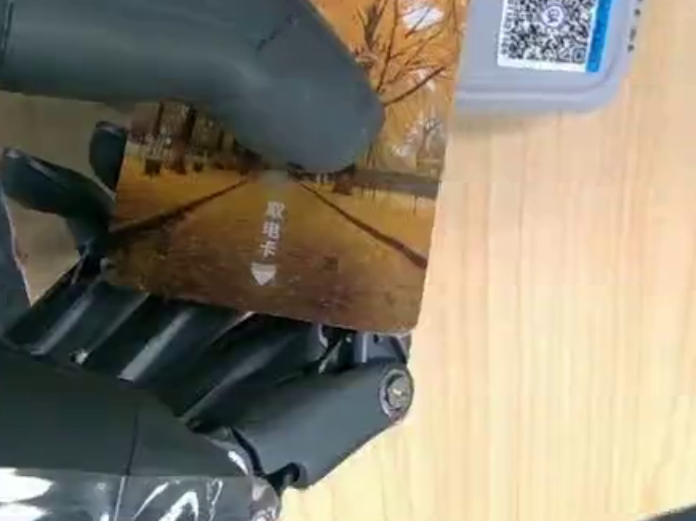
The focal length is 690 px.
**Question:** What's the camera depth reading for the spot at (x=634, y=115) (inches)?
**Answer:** around 7.4 inches

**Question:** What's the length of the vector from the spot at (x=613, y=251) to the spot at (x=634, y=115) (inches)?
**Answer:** around 1.6 inches

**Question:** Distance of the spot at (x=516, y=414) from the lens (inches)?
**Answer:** around 8.3 inches

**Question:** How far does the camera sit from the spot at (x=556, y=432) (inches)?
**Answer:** around 8.6 inches

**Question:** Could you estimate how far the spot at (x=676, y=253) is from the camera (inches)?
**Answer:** around 8.2 inches

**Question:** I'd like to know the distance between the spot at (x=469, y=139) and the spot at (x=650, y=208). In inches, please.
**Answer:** around 2.5 inches

